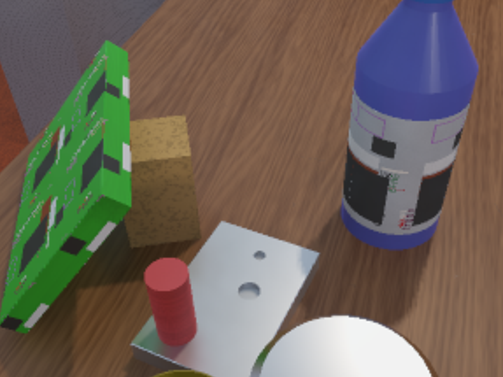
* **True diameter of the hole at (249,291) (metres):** 0.014
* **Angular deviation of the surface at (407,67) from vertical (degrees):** 32
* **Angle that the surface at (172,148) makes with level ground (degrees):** 1
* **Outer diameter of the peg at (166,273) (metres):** 0.023
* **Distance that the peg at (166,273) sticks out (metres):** 0.049
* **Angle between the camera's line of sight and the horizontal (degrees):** 41
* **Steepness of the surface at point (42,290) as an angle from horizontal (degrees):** 90
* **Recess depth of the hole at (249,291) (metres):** 0.005
